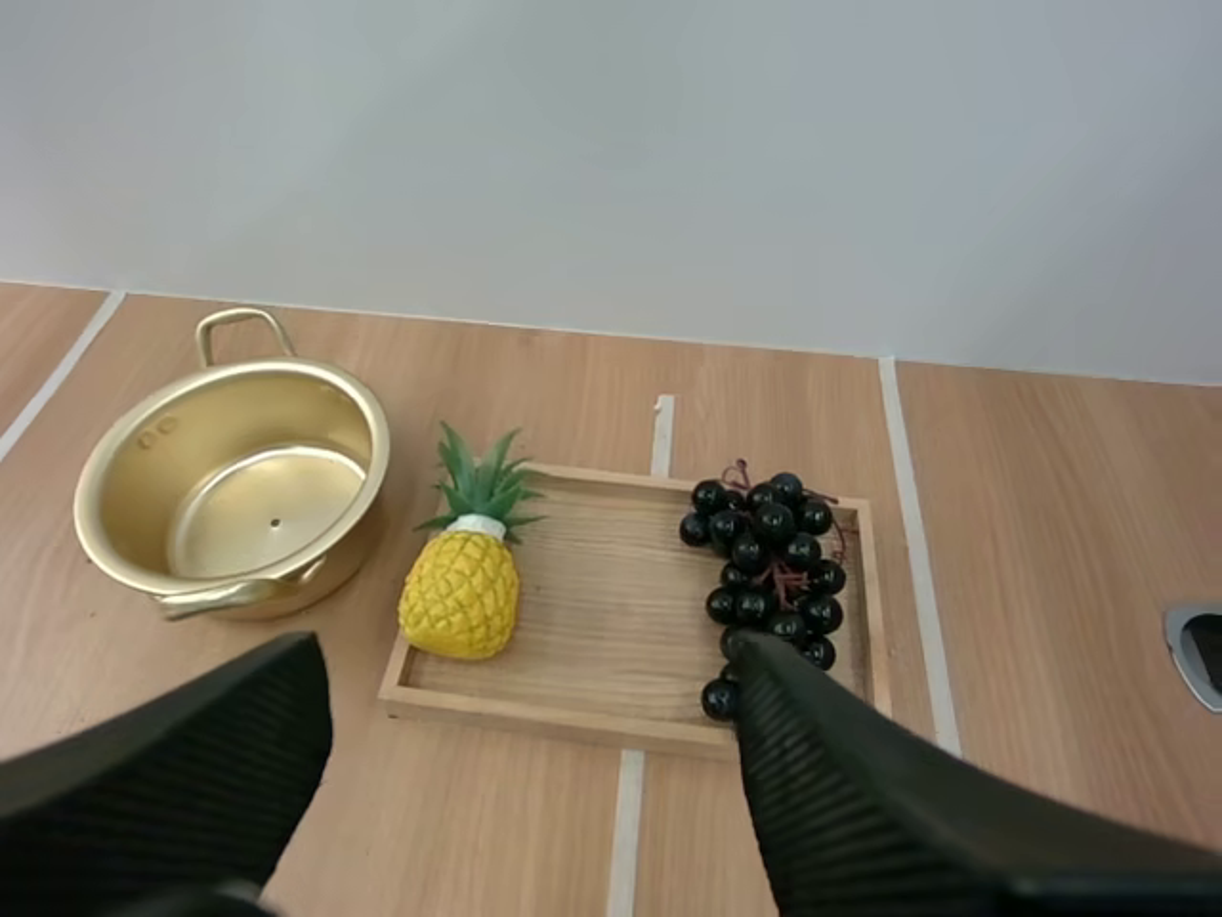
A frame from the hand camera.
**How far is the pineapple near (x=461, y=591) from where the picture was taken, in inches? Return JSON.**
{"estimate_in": 14.5}

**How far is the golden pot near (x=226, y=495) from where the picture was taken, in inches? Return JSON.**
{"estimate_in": 18.4}

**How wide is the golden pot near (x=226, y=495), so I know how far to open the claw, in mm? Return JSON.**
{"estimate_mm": 160}

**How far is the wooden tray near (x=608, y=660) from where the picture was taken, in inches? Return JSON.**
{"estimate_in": 16.0}

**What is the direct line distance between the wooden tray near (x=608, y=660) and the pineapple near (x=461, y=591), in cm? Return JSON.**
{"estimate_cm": 9.4}

